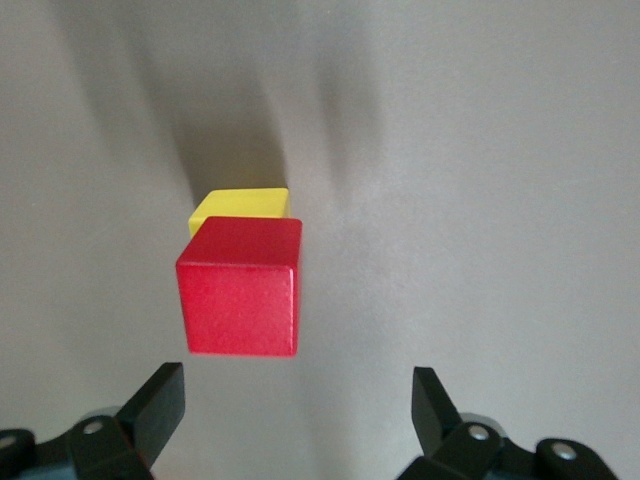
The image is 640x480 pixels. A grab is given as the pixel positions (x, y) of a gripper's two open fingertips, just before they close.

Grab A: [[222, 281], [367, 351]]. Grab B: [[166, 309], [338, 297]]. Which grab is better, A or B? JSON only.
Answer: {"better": "B", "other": "finger_hits_object"}

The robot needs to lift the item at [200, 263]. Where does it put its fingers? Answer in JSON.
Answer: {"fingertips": [[166, 242], [327, 312]]}

